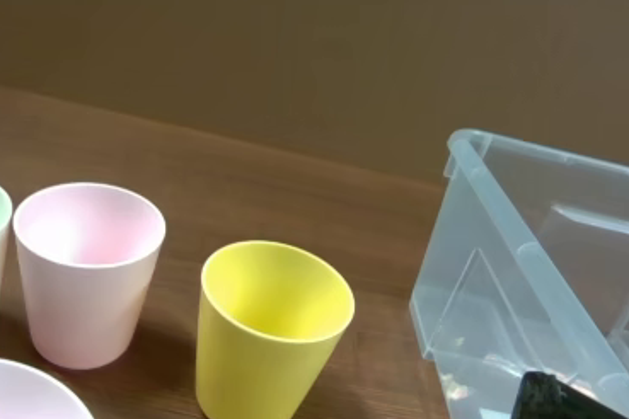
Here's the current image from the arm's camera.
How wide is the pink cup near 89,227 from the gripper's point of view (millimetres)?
65
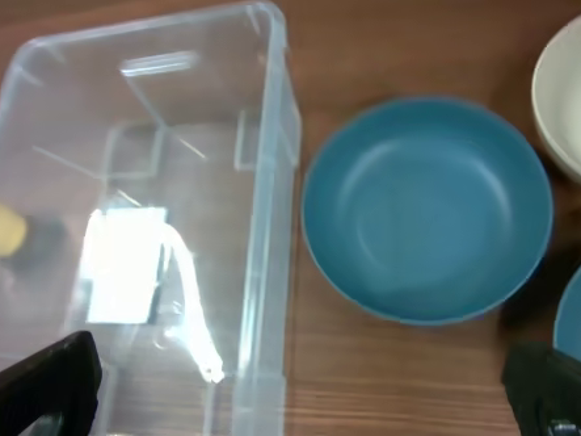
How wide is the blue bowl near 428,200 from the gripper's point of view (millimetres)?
196
